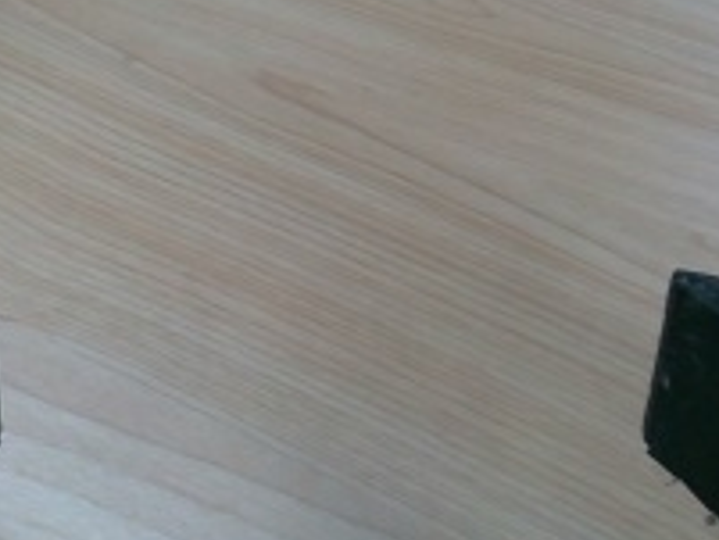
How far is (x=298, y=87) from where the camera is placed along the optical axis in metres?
0.208

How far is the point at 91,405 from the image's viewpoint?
0.152 metres

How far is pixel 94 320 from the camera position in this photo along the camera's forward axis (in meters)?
0.162

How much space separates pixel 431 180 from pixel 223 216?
0.053m

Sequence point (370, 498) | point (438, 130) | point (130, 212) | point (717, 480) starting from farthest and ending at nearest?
point (438, 130) > point (130, 212) > point (370, 498) > point (717, 480)

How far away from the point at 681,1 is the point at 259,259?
16.2 centimetres

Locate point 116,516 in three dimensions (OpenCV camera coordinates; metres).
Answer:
(-0.046, 0.046, 0.141)

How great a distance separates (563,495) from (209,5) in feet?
0.526

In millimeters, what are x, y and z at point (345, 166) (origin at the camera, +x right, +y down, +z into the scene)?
(-4, -26, 196)

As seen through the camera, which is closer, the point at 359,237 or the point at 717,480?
the point at 717,480

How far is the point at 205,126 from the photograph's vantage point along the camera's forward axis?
196mm

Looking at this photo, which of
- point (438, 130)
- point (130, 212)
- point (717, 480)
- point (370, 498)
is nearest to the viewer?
point (717, 480)

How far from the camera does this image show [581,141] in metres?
0.211

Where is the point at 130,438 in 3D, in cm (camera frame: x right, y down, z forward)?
(-4.5, 3.3, 15.0)

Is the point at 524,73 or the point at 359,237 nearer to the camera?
the point at 359,237

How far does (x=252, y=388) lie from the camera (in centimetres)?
16.0

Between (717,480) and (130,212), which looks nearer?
(717,480)

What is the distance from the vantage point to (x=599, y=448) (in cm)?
16.5

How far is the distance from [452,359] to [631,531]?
0.152 feet

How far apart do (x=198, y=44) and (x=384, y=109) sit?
0.055 m

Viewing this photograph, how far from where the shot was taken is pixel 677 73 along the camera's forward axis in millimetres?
231

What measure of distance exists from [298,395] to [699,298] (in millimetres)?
87

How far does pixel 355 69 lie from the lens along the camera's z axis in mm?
215
